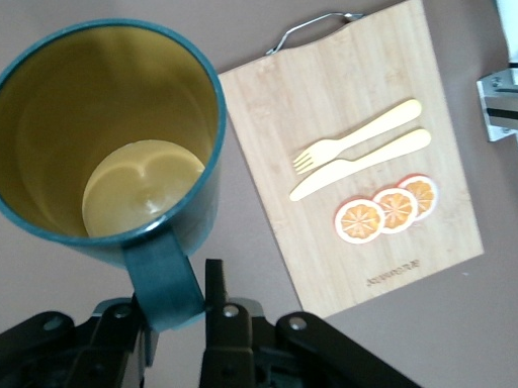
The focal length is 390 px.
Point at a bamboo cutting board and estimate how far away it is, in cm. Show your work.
Location: (300, 95)
Endpoints: (261, 198), (451, 127)
Size in pixels = √((451 − 261)² + (198 − 127)²) = 203 px
Physical size ≈ 23.8 cm
Distance from the camera = focal length × physical size / size in pixels = 390 × 23.8 / 203 = 45.7 cm
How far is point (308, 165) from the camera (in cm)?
44.5
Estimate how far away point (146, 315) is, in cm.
11.6
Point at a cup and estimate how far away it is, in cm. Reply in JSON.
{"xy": [105, 85], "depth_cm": 16.8}
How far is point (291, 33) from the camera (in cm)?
43.3
